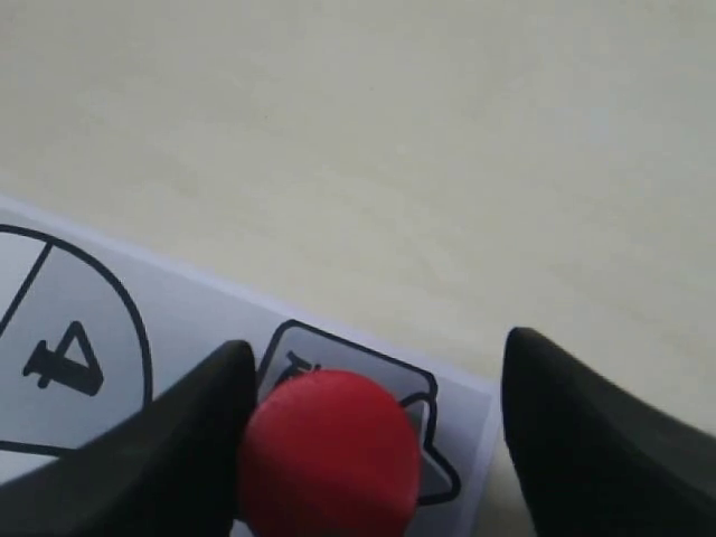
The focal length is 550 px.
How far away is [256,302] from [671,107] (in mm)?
153

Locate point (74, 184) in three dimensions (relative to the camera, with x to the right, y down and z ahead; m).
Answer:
(-0.090, -0.020, 0.178)

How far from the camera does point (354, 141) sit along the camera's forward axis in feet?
0.604

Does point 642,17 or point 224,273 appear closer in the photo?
point 224,273

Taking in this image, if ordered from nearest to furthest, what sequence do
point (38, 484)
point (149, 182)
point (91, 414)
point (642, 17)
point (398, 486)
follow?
point (38, 484), point (398, 486), point (91, 414), point (149, 182), point (642, 17)

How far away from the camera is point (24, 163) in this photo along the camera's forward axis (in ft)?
0.592

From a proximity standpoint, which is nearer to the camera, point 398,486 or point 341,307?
point 398,486

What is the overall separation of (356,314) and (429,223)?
0.038 meters

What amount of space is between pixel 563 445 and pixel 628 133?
0.434 ft

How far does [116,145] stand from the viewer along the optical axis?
0.600 ft

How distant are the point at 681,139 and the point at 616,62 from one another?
1.39 inches

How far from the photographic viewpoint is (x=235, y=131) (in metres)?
0.185

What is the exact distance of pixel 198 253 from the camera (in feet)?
0.560

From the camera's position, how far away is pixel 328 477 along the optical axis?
97 millimetres

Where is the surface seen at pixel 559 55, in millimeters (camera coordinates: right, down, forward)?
(72, -68, 197)

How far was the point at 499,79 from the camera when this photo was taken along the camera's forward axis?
0.633ft

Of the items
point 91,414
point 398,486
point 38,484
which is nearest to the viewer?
point 38,484

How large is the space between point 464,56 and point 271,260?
0.327 feet

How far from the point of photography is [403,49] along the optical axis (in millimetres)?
197

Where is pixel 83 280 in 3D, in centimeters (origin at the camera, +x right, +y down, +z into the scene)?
(-8.2, 1.0, 16.8)

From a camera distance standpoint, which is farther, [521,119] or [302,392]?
[521,119]

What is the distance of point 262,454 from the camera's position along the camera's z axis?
0.099m

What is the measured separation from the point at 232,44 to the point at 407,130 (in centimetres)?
7.0
